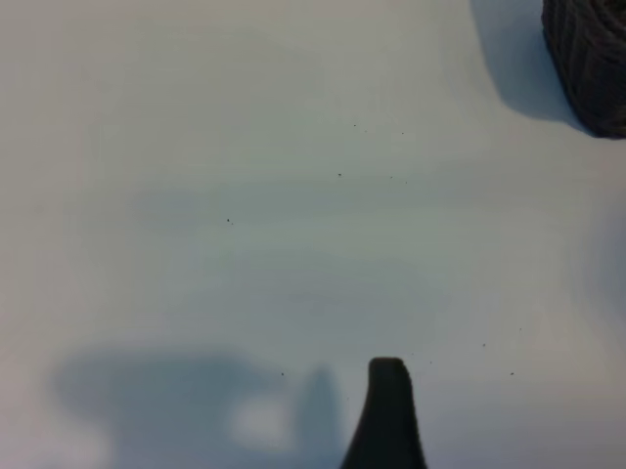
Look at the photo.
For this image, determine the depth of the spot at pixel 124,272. 29.1 cm
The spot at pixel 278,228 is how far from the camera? 30.0 cm
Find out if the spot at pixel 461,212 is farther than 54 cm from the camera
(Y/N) N
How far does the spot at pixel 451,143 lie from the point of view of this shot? 32.2 cm
